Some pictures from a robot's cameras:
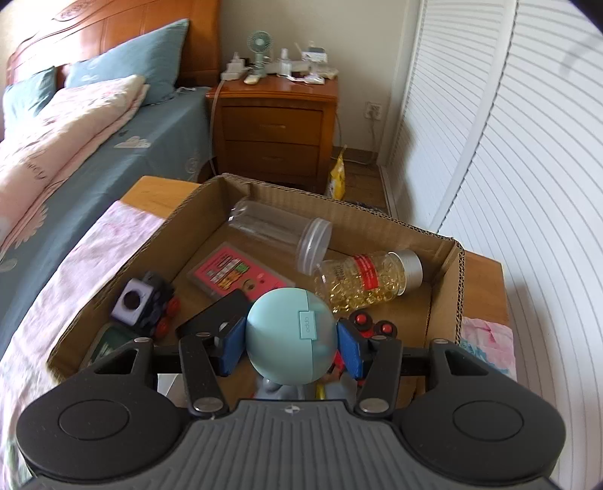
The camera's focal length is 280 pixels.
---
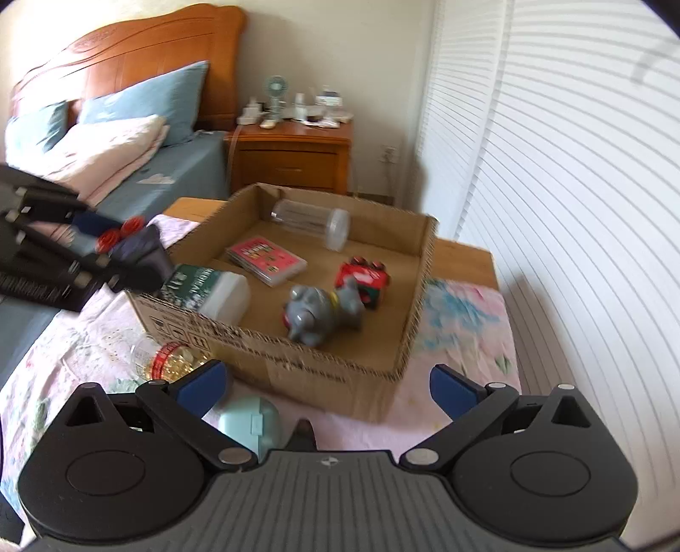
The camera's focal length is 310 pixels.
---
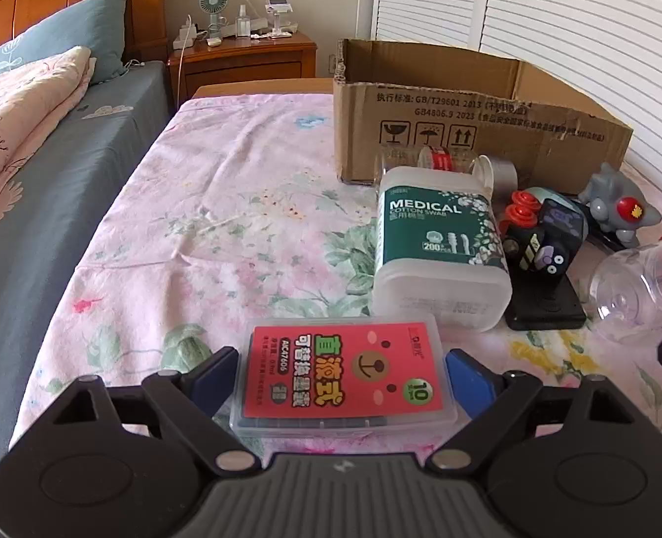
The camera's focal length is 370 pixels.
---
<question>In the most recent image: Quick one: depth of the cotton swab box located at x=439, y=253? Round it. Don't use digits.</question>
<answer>Fifteen centimetres.</answer>
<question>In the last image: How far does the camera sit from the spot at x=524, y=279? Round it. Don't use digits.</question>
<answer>Nineteen centimetres.</answer>
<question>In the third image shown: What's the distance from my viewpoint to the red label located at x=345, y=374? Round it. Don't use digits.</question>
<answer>Fourteen centimetres.</answer>
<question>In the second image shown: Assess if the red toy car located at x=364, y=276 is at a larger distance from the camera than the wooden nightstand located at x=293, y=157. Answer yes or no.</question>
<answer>No.</answer>
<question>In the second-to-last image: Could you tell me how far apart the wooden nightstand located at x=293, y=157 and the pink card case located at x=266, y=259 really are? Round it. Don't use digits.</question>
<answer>Eighty-eight centimetres.</answer>
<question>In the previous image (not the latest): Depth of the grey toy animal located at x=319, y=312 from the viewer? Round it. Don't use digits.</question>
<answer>Twenty-seven centimetres.</answer>
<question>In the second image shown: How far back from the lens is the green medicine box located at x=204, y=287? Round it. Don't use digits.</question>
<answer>Twenty-eight centimetres.</answer>
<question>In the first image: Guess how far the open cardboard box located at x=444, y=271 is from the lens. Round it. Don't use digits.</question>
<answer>Twenty-four centimetres.</answer>
